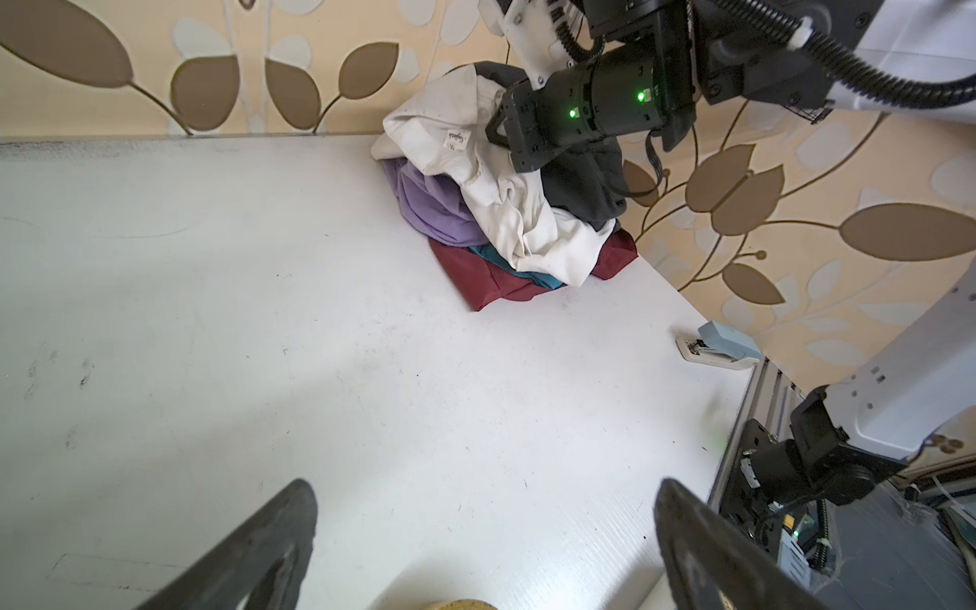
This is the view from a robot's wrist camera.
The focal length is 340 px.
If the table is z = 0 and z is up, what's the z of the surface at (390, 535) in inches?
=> About 0.0 inches.
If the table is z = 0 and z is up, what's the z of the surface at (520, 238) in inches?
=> About 3.3 inches.
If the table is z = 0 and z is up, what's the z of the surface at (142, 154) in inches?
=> About 0.0 inches.
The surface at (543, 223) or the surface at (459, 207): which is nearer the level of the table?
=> The surface at (459, 207).
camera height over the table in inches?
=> About 12.3 inches.
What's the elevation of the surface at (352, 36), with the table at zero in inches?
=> About 4.7 inches.
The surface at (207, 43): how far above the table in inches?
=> About 3.5 inches.
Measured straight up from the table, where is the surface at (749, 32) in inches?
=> About 12.7 inches.
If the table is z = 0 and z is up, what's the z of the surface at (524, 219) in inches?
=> About 3.9 inches.
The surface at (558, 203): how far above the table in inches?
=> About 4.6 inches.
